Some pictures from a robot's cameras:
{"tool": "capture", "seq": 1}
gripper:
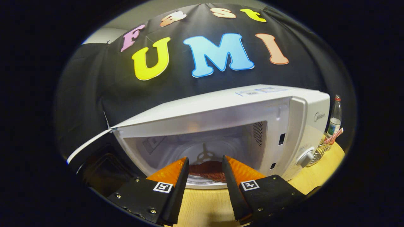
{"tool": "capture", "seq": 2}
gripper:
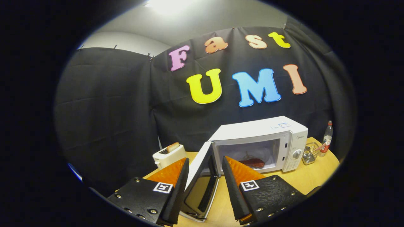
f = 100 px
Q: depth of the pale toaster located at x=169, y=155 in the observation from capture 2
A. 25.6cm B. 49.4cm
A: B
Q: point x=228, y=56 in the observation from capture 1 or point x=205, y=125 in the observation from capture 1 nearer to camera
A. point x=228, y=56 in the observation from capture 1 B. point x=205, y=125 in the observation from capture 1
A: B
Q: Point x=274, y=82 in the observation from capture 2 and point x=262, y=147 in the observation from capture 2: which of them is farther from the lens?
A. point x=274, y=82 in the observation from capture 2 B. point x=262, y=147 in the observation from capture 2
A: A
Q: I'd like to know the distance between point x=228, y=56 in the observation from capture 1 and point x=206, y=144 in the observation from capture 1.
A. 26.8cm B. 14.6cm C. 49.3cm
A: C
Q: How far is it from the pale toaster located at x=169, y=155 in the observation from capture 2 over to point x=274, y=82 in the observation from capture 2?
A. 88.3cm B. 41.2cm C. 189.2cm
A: A
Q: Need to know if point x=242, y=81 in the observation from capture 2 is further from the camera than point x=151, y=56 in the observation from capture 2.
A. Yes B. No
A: B
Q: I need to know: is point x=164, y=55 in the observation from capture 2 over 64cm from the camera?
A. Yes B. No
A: A
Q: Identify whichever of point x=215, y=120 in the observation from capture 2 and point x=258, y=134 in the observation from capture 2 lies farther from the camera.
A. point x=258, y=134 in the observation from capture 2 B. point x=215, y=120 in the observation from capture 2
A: B
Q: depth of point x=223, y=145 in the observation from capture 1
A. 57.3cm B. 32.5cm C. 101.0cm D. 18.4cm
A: B
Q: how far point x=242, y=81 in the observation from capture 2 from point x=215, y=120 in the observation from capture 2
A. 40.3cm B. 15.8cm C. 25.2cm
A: A
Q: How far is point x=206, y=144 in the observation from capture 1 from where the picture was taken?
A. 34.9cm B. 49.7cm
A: A
